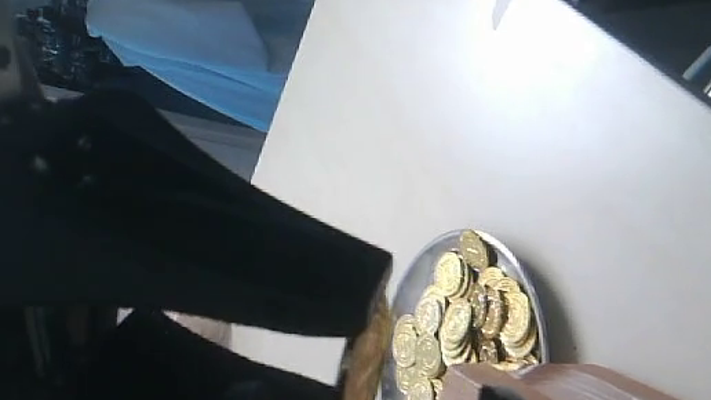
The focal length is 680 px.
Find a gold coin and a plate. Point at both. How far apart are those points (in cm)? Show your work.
Gold coin: at (474, 250), depth ≈ 49.0 cm
Plate: at (416, 280), depth ≈ 56.2 cm
Difference in the image plane ≈ 4.5 cm
Depth difference = 56.2 - 49.0 = 7.2 cm
Distance = √(difference in the image plane² + depth difference²) = √(4.5² + 7.2²) = 8.5 cm
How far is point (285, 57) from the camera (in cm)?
202.7
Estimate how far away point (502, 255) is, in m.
0.468
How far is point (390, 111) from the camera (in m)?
0.662
